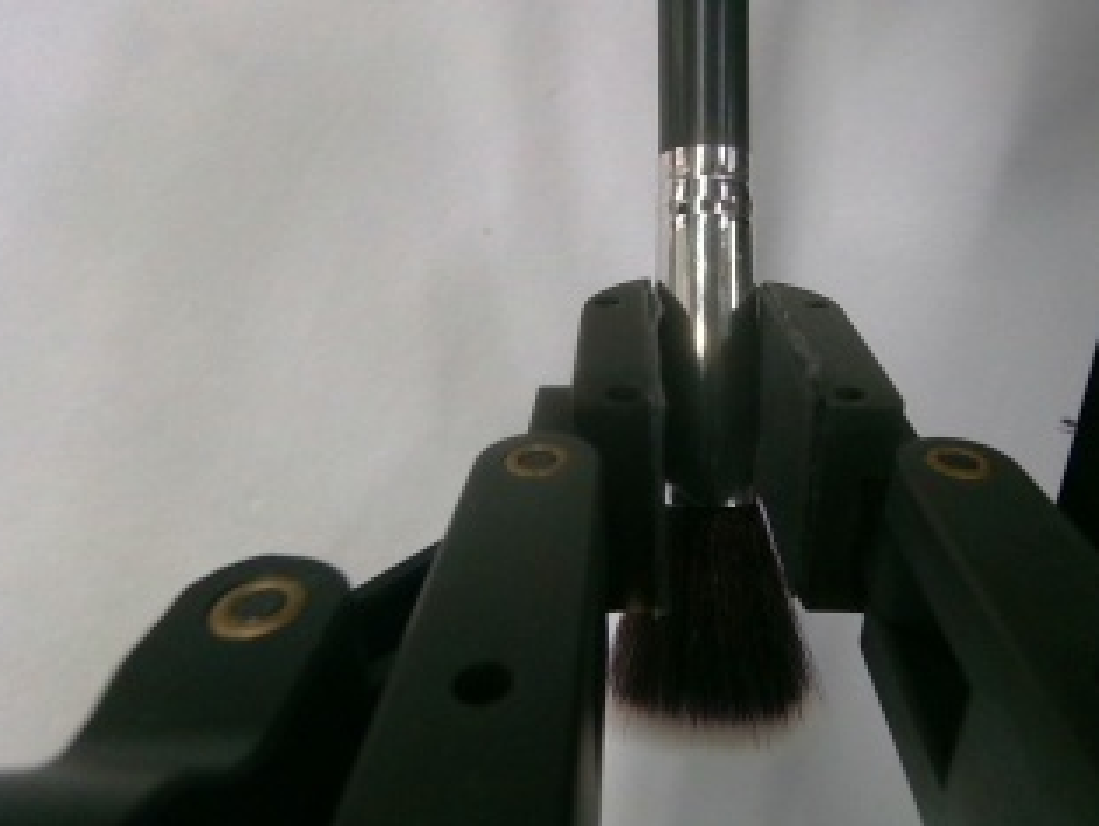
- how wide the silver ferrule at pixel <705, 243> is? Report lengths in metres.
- Just about 0.011 m.
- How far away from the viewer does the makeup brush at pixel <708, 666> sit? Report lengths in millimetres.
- The makeup brush at pixel <708, 666> sits about 90 mm away.
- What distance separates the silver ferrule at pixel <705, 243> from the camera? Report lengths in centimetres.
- 9.0 cm, roughly.
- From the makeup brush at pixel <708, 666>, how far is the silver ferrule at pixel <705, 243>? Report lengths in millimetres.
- Close to 50 mm.
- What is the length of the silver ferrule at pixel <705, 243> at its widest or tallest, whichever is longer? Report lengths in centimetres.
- That's around 4.3 cm.
